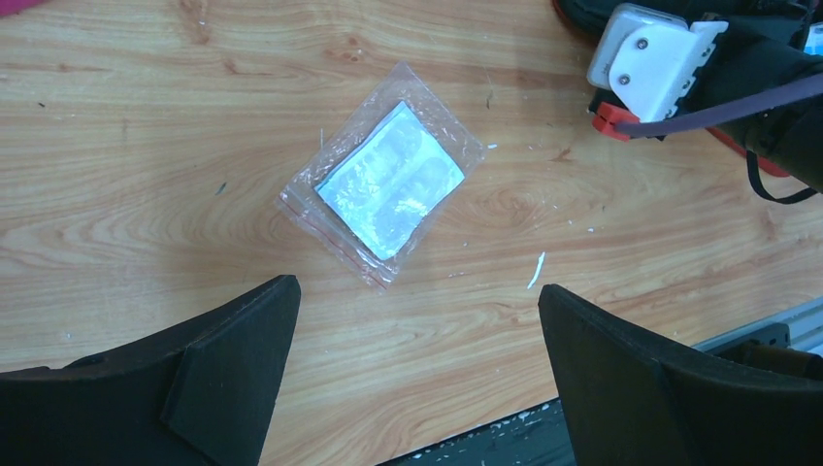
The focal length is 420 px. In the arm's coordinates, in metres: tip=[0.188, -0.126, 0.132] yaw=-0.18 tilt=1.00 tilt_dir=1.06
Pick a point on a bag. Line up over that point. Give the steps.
Bag: at (388, 179)
Spot straight below the gripper: (326, 274)
Gap right in the image ~ 0.038 m
Gap up in the image ~ 0.063 m
Image right, in the arm's axes = (cos(yaw), sin(yaw)) = (cos(-0.18), sin(-0.18)) = (0.984, -0.179)
Image up, in the arm's axes = (-sin(yaw), cos(yaw)) = (0.179, 0.984)
Move = gap right * image right + gap up * image up = 0.038 * (0.984, -0.179) + 0.063 * (0.179, 0.984) = (0.049, 0.055) m
Goal = tip + move = (0.188, -0.126) + (0.049, 0.055) = (0.237, -0.071) m
Length of the move = sqrt(0.049**2 + 0.055**2) = 0.074 m
Lined up already (within 0.02 m)? 0.074 >= 0.02, so no
